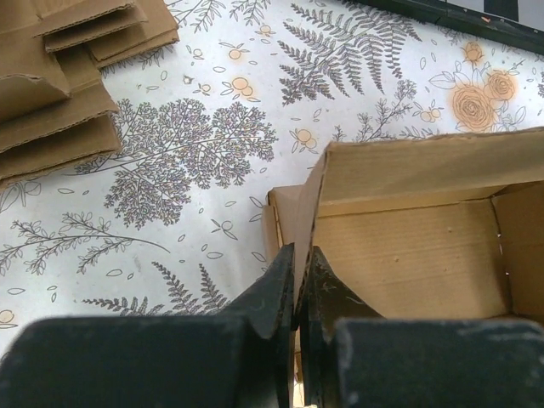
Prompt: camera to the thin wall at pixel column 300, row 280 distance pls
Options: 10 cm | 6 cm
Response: 10 cm

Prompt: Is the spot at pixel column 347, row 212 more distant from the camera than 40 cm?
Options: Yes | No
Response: No

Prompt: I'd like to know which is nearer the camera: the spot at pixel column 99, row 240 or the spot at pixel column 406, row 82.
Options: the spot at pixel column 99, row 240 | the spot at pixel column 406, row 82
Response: the spot at pixel column 99, row 240

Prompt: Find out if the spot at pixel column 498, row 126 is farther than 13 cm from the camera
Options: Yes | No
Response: Yes

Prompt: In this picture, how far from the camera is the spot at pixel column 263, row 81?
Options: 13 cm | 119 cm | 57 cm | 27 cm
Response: 27 cm

